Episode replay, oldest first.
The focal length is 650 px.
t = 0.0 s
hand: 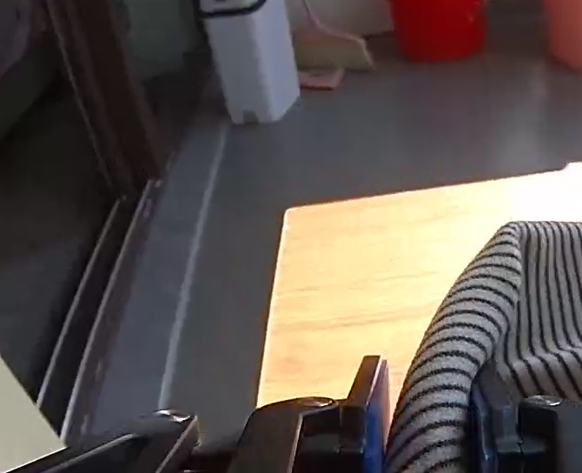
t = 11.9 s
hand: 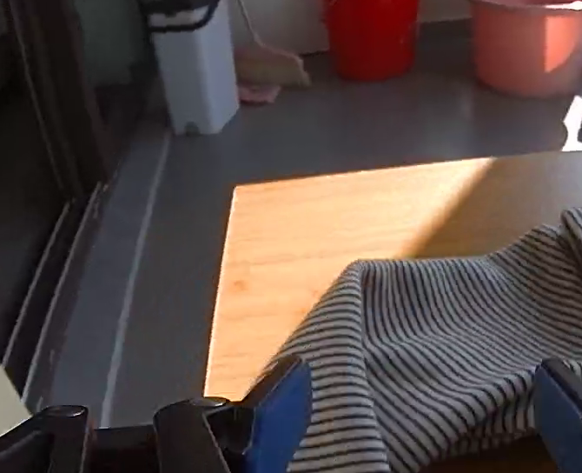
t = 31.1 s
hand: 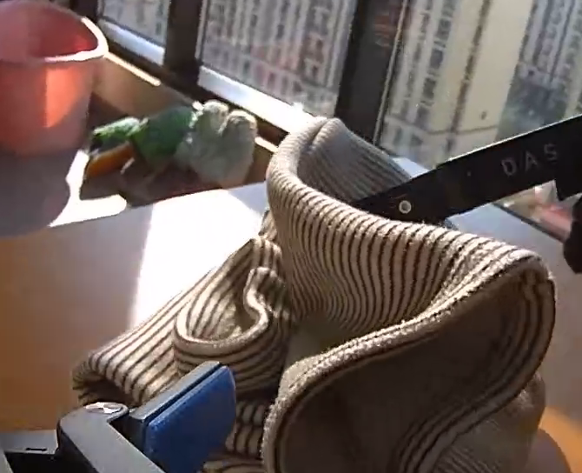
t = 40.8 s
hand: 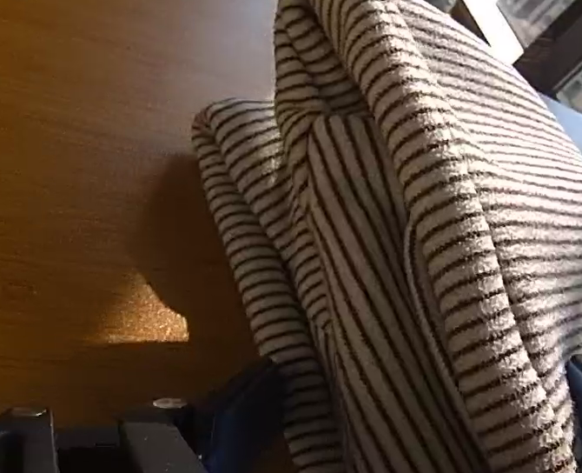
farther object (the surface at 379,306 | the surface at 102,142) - the surface at 102,142
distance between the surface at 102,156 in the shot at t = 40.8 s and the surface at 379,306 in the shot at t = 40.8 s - 0.10 m
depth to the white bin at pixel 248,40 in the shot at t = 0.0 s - 1.54 m
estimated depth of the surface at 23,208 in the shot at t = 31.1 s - 1.46 m
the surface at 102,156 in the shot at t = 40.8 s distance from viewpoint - 0.18 m
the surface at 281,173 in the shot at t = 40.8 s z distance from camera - 0.15 m
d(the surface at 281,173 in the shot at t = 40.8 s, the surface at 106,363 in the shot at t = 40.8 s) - 0.06 m
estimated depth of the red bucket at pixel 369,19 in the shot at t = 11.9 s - 1.83 m
